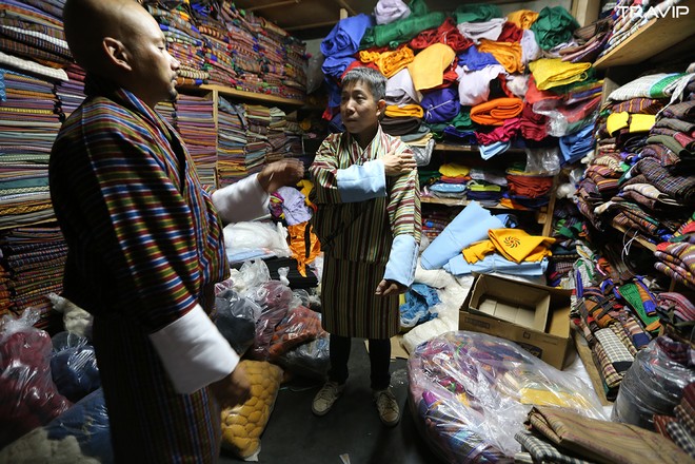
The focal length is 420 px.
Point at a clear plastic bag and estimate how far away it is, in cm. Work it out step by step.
Position in the image: (483, 394)
Edge pixels: (410, 394), (597, 399)
Size in the image = sqrt((597 - 410)**2 + (399 - 394)**2) = 187 px
Actual size ~ 75.4 cm
Distance from the camera = focal length * actual size / size in the image = 420 * 75.4 / 187 = 169.3 cm
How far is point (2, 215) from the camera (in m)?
1.791
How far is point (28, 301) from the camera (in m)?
1.941
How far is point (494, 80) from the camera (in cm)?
284.6
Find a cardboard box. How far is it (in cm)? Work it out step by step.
Position in the image: (519, 334)
Edge pixels: (467, 296), (573, 343)
Size in the image = sqrt((573 - 467)**2 + (343 - 296)**2) = 116 px
Actual size ~ 57.2 cm
Distance from the camera = focal length * actual size / size in the image = 420 * 57.2 / 116 = 207.1 cm
